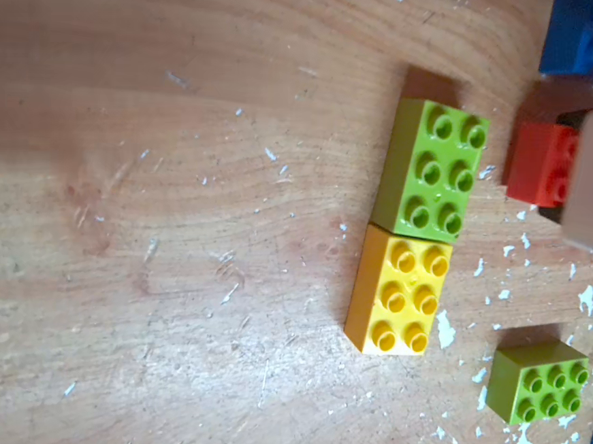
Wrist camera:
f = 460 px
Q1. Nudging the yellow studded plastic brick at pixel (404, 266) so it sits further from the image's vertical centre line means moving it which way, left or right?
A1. Right.

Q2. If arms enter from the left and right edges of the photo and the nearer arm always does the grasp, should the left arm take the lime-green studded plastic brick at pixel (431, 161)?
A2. No.

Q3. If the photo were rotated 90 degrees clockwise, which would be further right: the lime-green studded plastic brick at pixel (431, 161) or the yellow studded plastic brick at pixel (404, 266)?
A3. The lime-green studded plastic brick.

